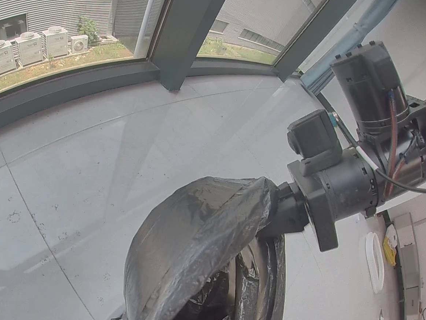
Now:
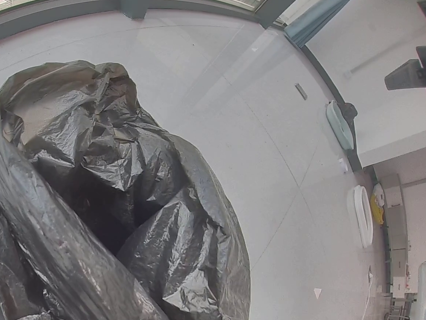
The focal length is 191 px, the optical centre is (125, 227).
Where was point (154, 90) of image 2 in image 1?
[190, 170]
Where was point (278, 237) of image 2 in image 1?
[288, 297]
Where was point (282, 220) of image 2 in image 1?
[293, 281]
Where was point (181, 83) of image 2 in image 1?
[212, 161]
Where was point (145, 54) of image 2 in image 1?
[182, 131]
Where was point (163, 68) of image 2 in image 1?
[197, 146]
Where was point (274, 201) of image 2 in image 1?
[286, 265]
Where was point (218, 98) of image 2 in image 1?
[243, 172]
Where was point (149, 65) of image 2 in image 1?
[185, 143]
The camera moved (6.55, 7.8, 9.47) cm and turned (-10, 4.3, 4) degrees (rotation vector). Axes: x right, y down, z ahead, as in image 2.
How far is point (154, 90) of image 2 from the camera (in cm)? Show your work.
In image 1: (190, 170)
Lens distortion: too large to triangulate
Depth by eye ≈ 43.5 cm
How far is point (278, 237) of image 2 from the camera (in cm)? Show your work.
In image 1: (288, 297)
Lens distortion: too large to triangulate
Depth by eye ≈ 50.0 cm
